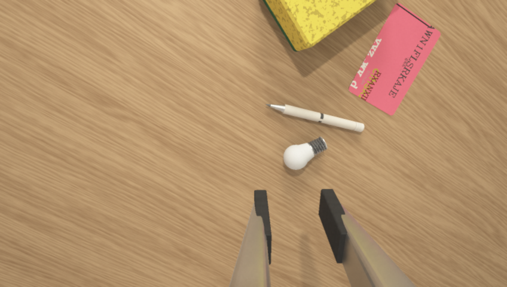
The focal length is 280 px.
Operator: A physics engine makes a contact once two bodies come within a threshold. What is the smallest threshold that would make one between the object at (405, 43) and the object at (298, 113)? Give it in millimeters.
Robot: 20 millimetres
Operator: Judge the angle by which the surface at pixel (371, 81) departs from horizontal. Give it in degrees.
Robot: 0°
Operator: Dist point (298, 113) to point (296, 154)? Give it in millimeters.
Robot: 37 millimetres
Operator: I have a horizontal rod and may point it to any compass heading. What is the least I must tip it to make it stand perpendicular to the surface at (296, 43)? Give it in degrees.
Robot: 0°
